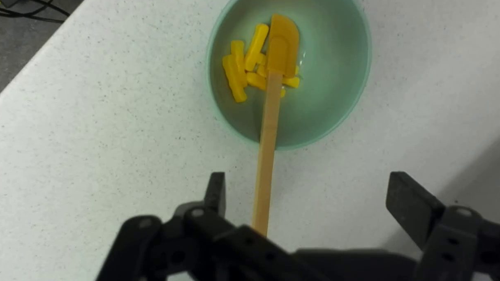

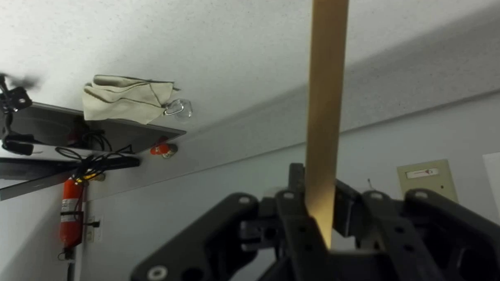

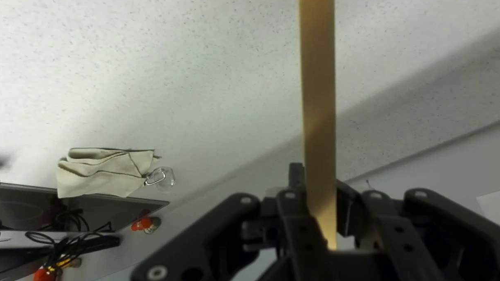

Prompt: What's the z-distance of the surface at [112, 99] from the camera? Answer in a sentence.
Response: It's about 38.2 centimeters away.

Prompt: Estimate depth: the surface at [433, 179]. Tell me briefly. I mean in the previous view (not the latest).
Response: 44.3 centimeters, roughly.

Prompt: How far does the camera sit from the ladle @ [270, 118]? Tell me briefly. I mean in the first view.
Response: About 30.1 centimeters from the camera.

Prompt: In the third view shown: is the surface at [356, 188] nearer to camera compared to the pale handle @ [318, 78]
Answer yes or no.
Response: No

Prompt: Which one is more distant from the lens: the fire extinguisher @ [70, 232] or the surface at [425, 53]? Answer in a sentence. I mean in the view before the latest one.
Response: My answer is the fire extinguisher @ [70, 232].

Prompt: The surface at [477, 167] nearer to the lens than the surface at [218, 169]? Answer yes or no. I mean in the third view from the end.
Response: No

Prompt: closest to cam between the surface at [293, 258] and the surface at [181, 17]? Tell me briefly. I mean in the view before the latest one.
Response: the surface at [293, 258]

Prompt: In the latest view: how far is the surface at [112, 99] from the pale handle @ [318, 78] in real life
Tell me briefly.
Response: Somewhere around 33.7 centimeters.

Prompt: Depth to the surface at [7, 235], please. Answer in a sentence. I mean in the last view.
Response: I'd estimate 76.7 centimeters.

